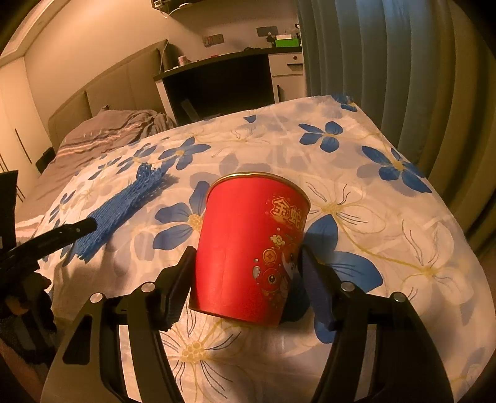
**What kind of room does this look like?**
It looks like a bedroom, with a bed, a desk and curtains.

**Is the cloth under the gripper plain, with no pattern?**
No, it's patterned.

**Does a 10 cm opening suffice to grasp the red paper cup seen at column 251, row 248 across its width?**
Yes

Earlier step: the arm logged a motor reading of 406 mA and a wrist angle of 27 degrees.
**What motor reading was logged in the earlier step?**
The motor reading logged was 406 mA.

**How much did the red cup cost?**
The photo can't show that.

